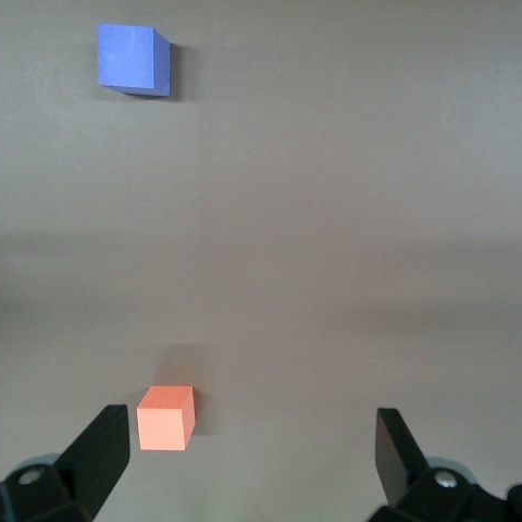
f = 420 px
Imagine sliding the orange block @ [166, 407] to where the blue block @ [133, 51] is: how far left/right, up/down and forward/back does it go, by the camera's axes? In cm, please. Positive means right and down and forward.
-0.4, -41.4, -11.3

Is the orange block @ [166, 407] wider than what fits between fingers that open to 16 cm?
no

